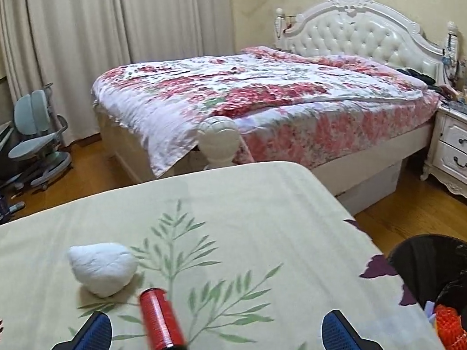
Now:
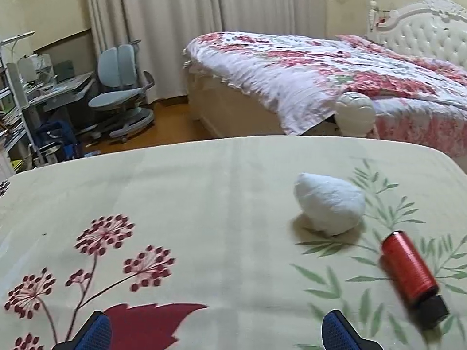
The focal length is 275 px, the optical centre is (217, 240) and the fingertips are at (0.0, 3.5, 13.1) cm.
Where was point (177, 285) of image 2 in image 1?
[1, 348]
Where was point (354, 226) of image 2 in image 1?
[124, 285]
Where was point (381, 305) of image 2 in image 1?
out of view
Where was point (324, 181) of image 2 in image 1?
[85, 252]
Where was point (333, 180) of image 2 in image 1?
[97, 247]
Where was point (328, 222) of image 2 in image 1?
[95, 287]
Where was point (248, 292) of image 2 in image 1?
out of view
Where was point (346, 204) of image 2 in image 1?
[104, 270]
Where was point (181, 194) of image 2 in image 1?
[18, 268]
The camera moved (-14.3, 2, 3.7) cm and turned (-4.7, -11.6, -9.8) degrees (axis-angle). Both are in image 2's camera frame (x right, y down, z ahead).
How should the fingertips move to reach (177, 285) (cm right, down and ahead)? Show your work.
In image 1: (1, 348)
Lens distortion: too large to triangulate
Estimated depth ≈ 18.5 cm
Right of the camera = (x - centre x) × depth / focal length = (177 - 217) × 18.5 / 275 = -2.7 cm
Down from the camera = (y - centre y) × depth / focal length = (285 - 240) × 18.5 / 275 = 3.0 cm
Offset = (right, down, depth) - fingertips = (-2.7, 3.0, 18.5) - (0.0, 3.5, 13.1) = (-2.7, -0.5, 5.4) cm
Would closing now pinch that exact spot? no
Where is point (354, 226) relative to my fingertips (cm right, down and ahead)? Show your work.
In image 1: (124, 285)
Lens distortion: too large to triangulate
Estimated depth ≈ 19.2 cm
Right of the camera ≈ 10.5 cm
Down from the camera ≈ -1.1 cm
Offset = (right, down, depth) - fingertips = (10.5, -1.1, 19.2) - (0.0, 3.5, 13.1) = (10.5, -4.6, 6.1) cm
Would closing now pinch that exact spot? no
